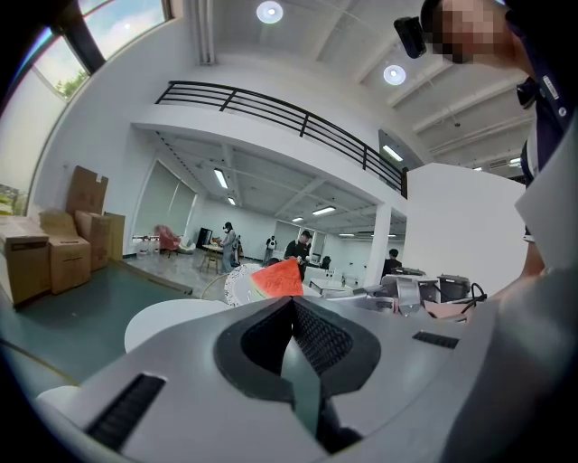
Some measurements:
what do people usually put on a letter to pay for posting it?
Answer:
a postage stamp
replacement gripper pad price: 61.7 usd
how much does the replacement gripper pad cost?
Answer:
the replacement gripper pad costs 61.7 usd.
closest to cam between pixel (184,250) and the spot near (275,279)? Return JSON.
Answer:
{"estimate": "spot near (275,279)"}
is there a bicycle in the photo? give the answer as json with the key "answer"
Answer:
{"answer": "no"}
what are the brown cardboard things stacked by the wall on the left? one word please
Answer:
boxes
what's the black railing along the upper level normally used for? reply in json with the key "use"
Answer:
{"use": "keeping people from falling off the edge"}
Estimate depth: pixel (179,245). Use m. Roughly is fine. Return JSON.
Answer:
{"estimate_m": 3.7}
what is distance of pixel (200,139) to the camera
Use m. Roughly is fine. Return JSON.
Answer:
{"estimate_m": 2.1}
